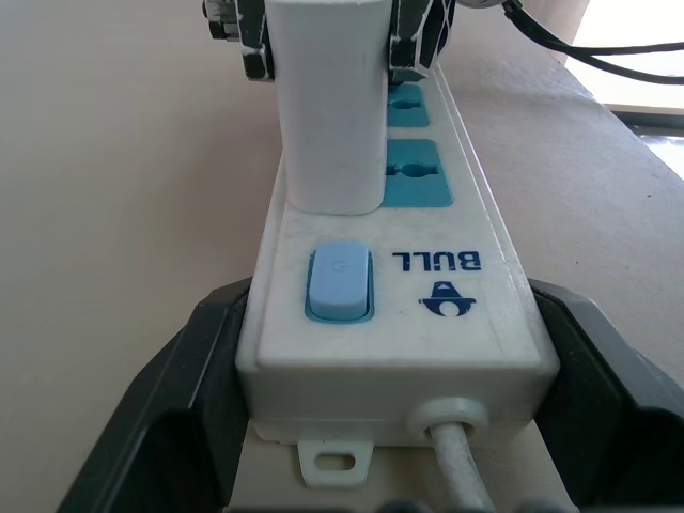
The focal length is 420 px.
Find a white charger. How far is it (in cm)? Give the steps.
Position in the image: (326, 107)
Endpoints: (278, 107), (385, 107)
Size in the image = 385 - 278 = 107 px
Real size ≈ 2.2 cm
Depth = focal length × real size / size in the image = 420 × 2.2 / 107 = 8.6 cm
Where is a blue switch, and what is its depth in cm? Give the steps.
Position in the image: (339, 283)
Endpoints: (308, 282), (370, 282)
Size in the image = 370 - 308 = 62 px
Real size ≈ 1.2 cm
Depth = focal length × real size / size in the image = 420 × 1.2 / 62 = 8.1 cm
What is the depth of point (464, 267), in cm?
8.8
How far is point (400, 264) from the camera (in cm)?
8.9
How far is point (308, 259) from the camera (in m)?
0.090
